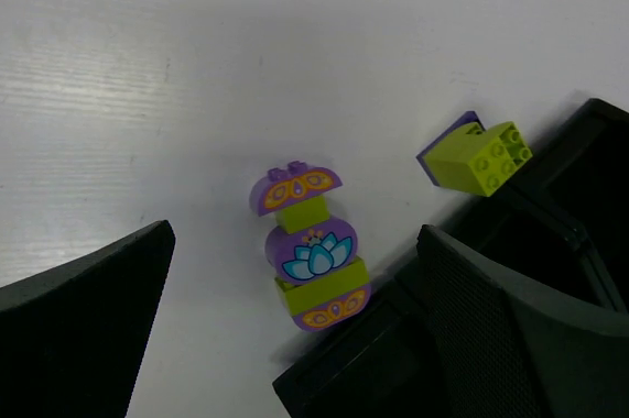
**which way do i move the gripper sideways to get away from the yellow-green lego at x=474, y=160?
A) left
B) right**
A

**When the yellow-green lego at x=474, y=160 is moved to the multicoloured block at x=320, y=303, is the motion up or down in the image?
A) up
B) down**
B

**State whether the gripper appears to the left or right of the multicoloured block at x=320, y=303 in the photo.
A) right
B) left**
B

